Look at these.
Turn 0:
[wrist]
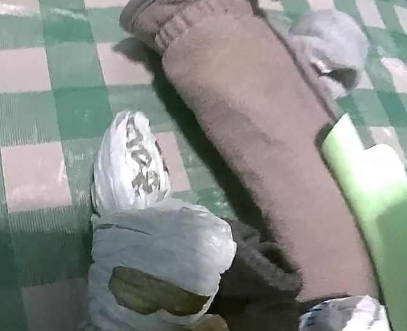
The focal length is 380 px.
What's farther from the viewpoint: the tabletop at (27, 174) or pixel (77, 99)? pixel (77, 99)
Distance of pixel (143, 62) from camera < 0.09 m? no
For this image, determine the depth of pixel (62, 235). 0.149 m
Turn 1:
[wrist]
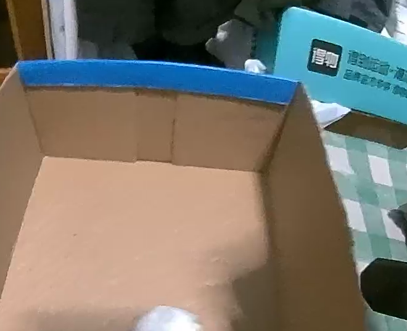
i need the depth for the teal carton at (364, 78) 0.550 m
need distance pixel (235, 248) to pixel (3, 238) 0.184 m
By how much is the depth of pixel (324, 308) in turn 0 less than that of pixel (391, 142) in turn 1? 0.518 m
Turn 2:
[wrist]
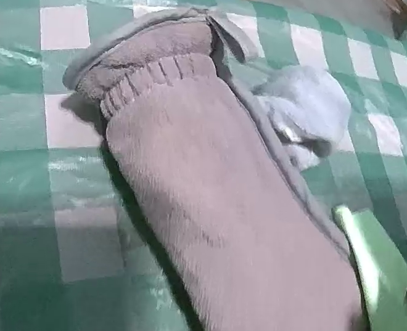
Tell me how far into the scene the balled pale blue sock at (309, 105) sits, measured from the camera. 0.193 m
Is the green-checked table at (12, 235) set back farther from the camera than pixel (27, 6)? no
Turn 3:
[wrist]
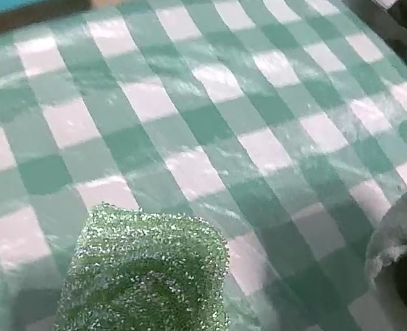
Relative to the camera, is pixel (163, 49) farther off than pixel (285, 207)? yes
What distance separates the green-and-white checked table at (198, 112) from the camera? 0.277 m
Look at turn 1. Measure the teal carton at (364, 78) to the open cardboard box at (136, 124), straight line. 0.402 m
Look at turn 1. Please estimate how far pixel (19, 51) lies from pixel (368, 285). 0.739 m
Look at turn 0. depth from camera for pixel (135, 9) 0.156 m
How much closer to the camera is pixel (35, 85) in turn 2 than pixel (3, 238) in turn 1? 0.063 m
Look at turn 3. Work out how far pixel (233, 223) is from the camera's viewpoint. 0.232 m
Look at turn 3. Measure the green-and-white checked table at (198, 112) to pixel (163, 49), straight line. 0.067 m
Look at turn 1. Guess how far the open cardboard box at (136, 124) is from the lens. 0.317 m
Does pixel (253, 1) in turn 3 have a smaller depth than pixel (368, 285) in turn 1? no
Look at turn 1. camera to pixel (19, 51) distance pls 0.668 m
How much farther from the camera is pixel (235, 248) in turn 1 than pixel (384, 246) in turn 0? 0.136 m
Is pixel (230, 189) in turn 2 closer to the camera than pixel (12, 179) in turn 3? yes
